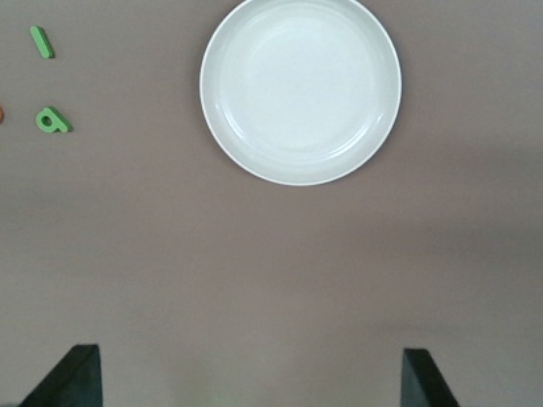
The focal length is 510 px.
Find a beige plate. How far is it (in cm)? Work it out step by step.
Position in the image: (299, 83)
Opposite edges: (200, 85), (400, 85)
Apparent size = 400 - 200 = 200 px
Actual size ≈ 19.7 cm
Depth = focal length · actual size / apparent size = 510 · 19.7 / 200 = 50.2 cm
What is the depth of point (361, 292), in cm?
58.5
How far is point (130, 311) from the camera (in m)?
0.607
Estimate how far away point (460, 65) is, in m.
0.510
